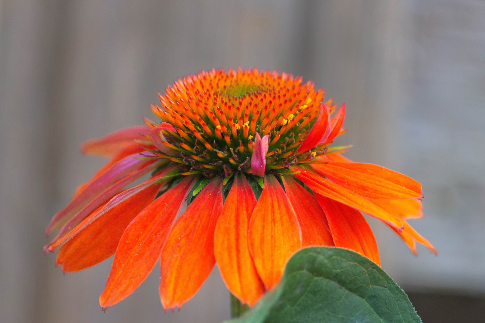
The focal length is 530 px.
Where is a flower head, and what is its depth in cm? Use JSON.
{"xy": [228, 190], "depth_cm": 10.3}
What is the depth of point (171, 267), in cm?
8.4
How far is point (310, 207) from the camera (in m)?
0.10
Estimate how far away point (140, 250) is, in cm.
9.0
